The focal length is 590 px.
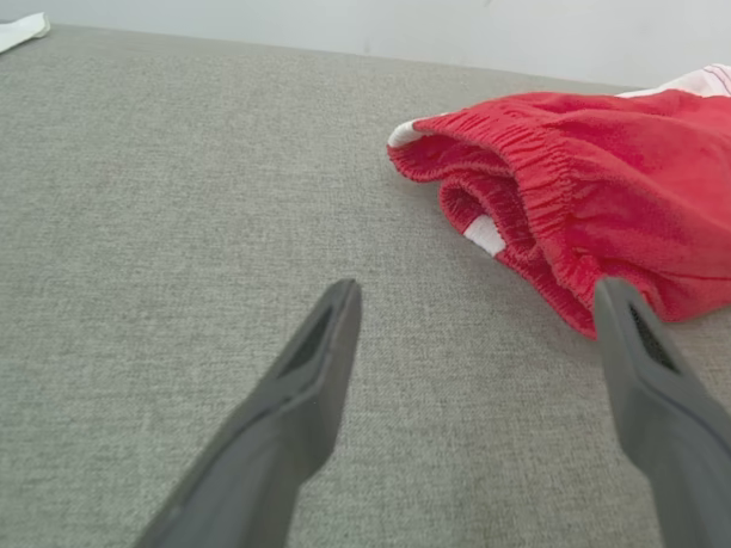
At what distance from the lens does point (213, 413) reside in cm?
16.6

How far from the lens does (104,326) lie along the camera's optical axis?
184 millimetres

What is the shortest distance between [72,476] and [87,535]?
0.015 metres

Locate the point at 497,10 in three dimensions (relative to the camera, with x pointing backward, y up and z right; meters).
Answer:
(-0.571, 0.268, 0.133)

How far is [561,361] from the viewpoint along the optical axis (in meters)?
0.184

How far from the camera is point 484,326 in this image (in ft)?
0.629

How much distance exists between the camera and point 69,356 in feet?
0.578

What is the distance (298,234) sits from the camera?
8.54 inches

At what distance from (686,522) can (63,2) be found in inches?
25.73

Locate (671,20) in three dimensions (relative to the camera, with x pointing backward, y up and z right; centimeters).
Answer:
(-57.5, 27.3, 32.8)

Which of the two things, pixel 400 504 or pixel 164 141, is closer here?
pixel 400 504

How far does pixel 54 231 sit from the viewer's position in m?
0.212

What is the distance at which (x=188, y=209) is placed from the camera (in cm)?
22.4

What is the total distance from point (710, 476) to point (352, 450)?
0.108m

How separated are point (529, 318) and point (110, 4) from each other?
1.776 ft

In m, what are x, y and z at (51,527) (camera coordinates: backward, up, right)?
(-0.146, -0.056, -0.068)

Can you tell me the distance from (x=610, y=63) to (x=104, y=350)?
60.5cm

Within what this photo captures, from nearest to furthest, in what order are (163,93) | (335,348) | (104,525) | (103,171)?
(335,348), (104,525), (103,171), (163,93)

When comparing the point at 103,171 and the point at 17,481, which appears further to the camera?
the point at 103,171

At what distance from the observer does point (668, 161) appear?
19.5 cm

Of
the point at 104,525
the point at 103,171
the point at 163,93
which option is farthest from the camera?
the point at 163,93

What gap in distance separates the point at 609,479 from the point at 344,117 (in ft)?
0.672
